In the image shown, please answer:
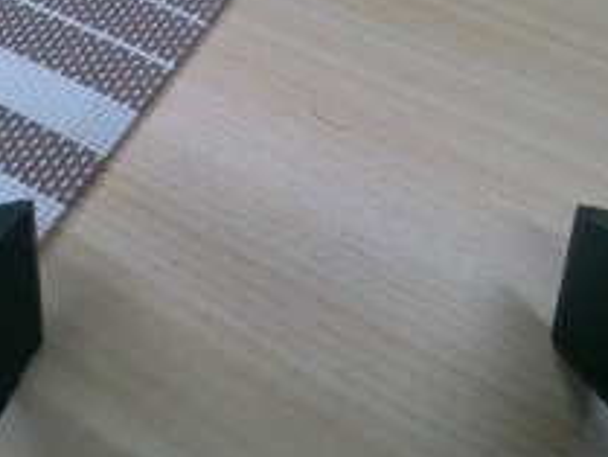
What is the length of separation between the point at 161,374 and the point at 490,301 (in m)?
0.056

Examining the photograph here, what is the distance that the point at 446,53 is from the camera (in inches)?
5.22

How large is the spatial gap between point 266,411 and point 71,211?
0.048 metres

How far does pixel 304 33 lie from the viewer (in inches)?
5.16

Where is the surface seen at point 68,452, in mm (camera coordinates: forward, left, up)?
(93, 35, -34)

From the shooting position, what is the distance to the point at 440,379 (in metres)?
0.105

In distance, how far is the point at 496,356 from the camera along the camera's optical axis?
107 mm

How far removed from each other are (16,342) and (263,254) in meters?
0.045

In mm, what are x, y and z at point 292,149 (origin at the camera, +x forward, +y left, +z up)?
(119, 2, 15)

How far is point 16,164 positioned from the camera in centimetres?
11.1

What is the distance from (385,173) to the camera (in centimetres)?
11.9

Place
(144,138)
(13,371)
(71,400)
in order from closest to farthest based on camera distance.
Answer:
(13,371)
(71,400)
(144,138)

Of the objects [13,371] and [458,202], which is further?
[458,202]

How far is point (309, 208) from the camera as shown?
4.51 inches

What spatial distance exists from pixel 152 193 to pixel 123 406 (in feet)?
0.122

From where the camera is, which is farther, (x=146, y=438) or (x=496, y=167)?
(x=496, y=167)

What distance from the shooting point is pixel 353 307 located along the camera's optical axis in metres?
0.108

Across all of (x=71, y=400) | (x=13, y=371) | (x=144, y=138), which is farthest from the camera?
(x=144, y=138)

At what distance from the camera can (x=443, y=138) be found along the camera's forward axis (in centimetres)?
12.4

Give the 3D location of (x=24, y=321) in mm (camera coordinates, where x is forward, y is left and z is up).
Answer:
(79, 36, -12)

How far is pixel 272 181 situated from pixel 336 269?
0.020 meters

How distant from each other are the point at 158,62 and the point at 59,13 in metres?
0.025

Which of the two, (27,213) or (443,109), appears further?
(443,109)
